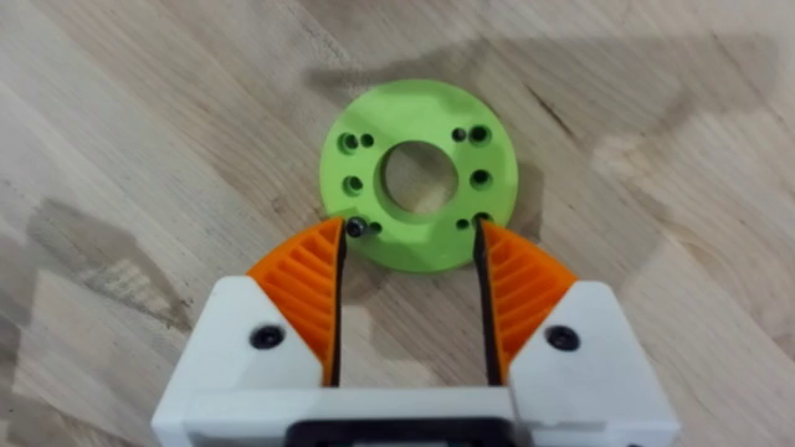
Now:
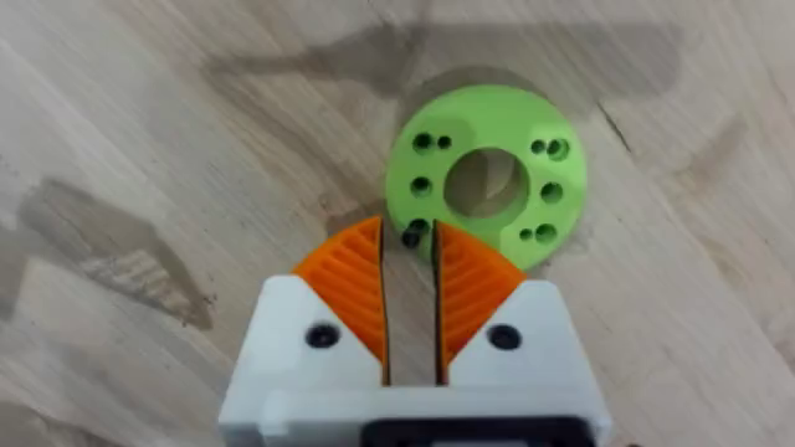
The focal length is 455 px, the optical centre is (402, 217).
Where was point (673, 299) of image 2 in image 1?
[644, 290]
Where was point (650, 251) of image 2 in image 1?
[609, 238]
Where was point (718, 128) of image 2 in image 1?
[665, 102]
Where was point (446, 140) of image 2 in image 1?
[369, 138]
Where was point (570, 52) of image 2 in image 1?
[493, 40]
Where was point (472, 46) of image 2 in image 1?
[395, 45]
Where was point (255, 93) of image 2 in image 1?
[205, 109]
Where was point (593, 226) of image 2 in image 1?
[542, 215]
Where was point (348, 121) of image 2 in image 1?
[288, 127]
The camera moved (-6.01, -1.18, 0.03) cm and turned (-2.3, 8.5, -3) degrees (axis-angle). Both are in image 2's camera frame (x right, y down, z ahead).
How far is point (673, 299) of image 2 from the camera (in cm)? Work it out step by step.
Match in image 1: (644, 290)
Lens distortion: small
With the camera's turn undone = (644, 290) rotated by (2.3, -8.5, 3) degrees = (559, 277)
Disparity in x = 559 − 673 = -114 px
Pixels from centre = 559 − 402 = 157 px
Depth = (focal length × move right − pixels from centre × move ahead) ÷ disparity = (455 × (-6.01) − 157 × 0.03) ÷ (-114) = (-2734.55 − 4.71) ÷ (-114) = -2739.26 ÷ (-114) = 24.0 cm
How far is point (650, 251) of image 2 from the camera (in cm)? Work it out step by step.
Match in image 1: (609, 238)
Lens distortion: small
With the camera's turn undone = (609, 238) rotated by (2.3, -8.5, 3) degrees = (531, 228)
Disparity in x = 531 − 650 = -119 px
Pixels from centre = 531 − 402 = 129 px
Depth = (focal length × move right − pixels from centre × move ahead) ÷ disparity = (455 × (-6.01) − 129 × 0.03) ÷ (-119) = (-2734.55 − 3.87) ÷ (-119) = -2738.42 ÷ (-119) = 23.0 cm
